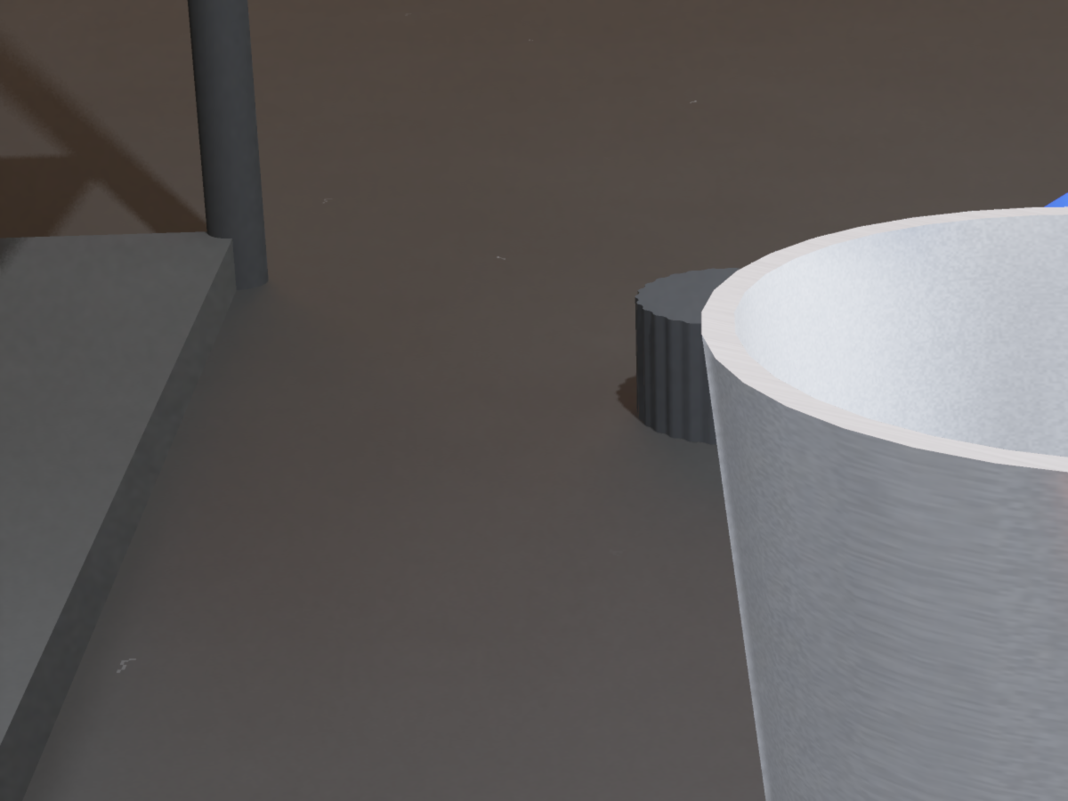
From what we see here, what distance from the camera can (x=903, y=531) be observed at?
7.02 inches

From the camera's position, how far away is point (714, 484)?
0.41 meters

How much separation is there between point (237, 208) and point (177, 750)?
23.0 cm

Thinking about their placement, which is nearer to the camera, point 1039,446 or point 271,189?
point 1039,446

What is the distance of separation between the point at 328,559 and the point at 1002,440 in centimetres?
17.2

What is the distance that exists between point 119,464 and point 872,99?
37.8 centimetres

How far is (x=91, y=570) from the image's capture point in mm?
364

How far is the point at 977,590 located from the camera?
0.18 metres

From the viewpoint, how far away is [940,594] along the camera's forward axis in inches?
7.04

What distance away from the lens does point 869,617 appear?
18.5 cm

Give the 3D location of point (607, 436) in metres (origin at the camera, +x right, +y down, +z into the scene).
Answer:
(0.014, 0.007, 0.440)

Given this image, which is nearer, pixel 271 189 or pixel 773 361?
pixel 773 361

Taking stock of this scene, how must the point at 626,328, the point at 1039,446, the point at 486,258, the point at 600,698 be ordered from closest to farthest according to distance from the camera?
the point at 1039,446 → the point at 600,698 → the point at 626,328 → the point at 486,258

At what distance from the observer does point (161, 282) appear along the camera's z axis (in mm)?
503

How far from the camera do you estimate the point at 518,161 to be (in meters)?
0.65

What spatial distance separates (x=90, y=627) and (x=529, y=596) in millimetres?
71

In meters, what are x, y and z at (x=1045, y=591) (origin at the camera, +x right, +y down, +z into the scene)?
(0.039, 0.015, 0.174)

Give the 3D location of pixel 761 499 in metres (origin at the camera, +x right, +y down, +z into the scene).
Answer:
(0.019, 0.009, 0.193)

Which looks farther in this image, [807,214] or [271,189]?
[271,189]

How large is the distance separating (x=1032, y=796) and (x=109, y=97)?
0.61 metres

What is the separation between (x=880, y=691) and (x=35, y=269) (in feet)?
1.19

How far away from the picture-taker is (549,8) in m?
0.88

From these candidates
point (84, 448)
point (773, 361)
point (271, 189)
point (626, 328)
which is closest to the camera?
point (773, 361)
